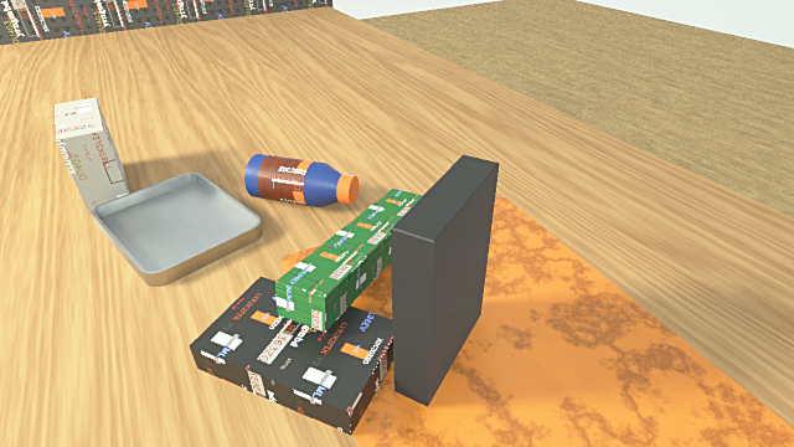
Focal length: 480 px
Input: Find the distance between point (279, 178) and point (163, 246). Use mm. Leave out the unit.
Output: 130
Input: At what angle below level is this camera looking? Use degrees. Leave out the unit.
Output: 35
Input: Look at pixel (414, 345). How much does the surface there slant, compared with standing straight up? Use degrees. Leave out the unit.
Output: 0
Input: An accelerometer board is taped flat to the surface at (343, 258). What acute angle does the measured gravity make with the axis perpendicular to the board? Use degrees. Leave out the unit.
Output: 9
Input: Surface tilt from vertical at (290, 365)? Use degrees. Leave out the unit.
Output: 90
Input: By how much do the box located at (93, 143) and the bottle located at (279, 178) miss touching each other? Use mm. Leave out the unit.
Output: 132
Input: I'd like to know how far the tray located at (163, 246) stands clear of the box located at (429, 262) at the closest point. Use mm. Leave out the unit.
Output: 204
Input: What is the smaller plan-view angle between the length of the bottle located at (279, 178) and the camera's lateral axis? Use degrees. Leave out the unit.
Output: 17
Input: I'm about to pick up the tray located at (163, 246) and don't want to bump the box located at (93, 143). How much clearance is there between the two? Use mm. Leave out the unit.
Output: 6
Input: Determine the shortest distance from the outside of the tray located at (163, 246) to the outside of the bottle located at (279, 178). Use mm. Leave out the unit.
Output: 16
